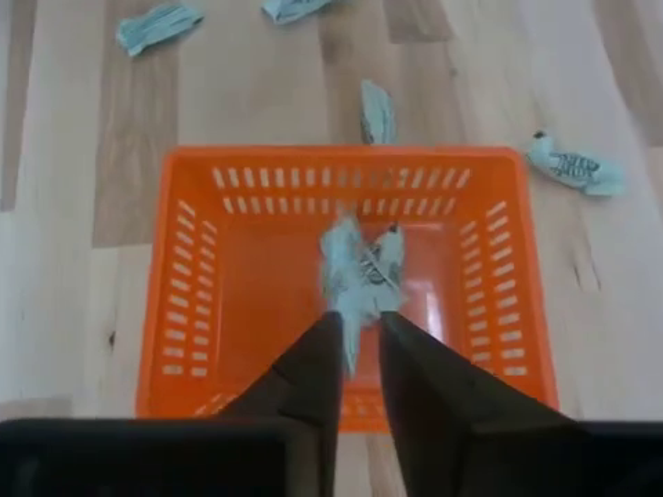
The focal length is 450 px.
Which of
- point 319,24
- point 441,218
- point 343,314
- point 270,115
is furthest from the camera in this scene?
point 319,24

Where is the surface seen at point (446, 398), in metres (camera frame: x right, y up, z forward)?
(0.017, -0.022, 0.065)

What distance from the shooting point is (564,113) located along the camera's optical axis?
0.266m

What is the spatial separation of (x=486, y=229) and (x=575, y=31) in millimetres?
168

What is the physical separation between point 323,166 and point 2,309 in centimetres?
18.2

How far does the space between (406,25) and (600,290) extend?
0.630 feet

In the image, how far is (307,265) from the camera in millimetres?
231

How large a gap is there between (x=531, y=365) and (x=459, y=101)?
162 mm

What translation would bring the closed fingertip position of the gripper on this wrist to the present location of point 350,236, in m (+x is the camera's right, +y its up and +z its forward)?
(0.002, 0.025, 0.111)

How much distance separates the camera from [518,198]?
0.614ft

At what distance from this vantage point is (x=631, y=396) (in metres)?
0.220

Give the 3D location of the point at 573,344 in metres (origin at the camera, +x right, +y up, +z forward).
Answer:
(0.121, -0.048, 0.227)

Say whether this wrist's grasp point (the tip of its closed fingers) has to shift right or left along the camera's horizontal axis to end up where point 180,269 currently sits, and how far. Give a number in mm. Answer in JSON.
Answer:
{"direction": "left", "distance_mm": 72}

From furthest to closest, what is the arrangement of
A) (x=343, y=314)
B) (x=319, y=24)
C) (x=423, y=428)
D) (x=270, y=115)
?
(x=319, y=24)
(x=270, y=115)
(x=343, y=314)
(x=423, y=428)

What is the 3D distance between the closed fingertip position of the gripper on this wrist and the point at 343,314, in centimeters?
10.1

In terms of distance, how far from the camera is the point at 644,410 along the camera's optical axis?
8.61 inches

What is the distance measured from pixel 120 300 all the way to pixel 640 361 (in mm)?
264

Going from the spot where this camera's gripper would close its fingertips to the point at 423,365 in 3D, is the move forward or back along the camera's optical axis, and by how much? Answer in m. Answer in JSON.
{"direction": "back", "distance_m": 0.034}

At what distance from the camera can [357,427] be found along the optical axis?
0.161 m

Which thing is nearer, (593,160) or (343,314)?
(343,314)

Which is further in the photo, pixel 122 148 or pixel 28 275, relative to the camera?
pixel 122 148

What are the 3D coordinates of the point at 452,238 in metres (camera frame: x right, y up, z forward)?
(0.063, 0.005, 0.237)

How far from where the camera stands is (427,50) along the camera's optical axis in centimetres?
27.7

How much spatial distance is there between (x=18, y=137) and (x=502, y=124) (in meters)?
0.281

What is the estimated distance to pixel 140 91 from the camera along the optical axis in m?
0.263

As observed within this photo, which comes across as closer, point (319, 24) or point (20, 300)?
point (20, 300)

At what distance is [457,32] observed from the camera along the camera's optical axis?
281 mm
